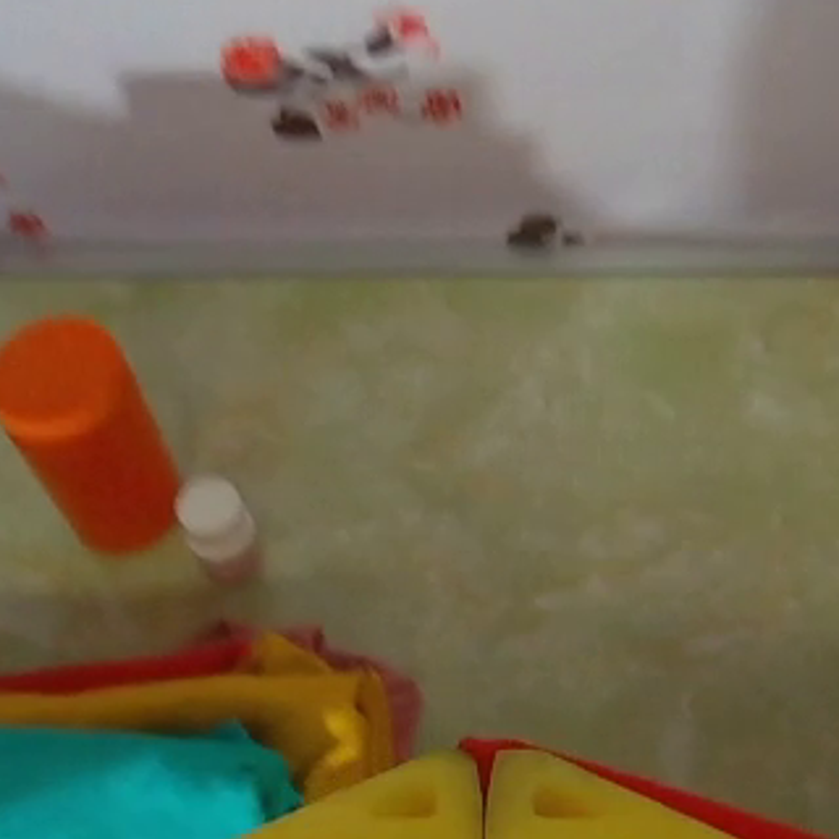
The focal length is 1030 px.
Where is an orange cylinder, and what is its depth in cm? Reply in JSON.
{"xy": [66, 397], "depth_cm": 37.6}
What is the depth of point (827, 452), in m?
0.495
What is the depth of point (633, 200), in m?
0.562
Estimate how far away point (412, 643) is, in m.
0.441
